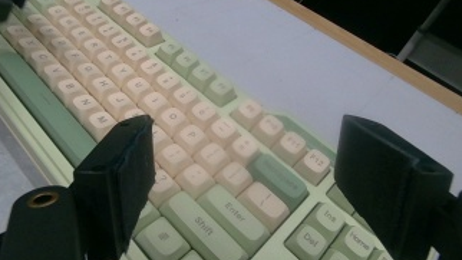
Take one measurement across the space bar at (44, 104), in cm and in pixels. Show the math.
Real size ≈ 1.6 cm
Opposite edges: (33, 114), (54, 96)
Apparent size = √((54 − 33)² + (114 − 96)²) = 28 px
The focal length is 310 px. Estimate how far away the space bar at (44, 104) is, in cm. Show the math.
Depth = focal length × real size / apparent size = 310 × 1.6 / 28 = 17.7 cm
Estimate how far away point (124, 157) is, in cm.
7.4
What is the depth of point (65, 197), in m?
0.067
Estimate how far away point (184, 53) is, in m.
0.247
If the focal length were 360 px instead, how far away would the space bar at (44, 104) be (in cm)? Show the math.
Depth = focal length × real size / apparent size = 360 × 1.6 / 28 = 20.6 cm
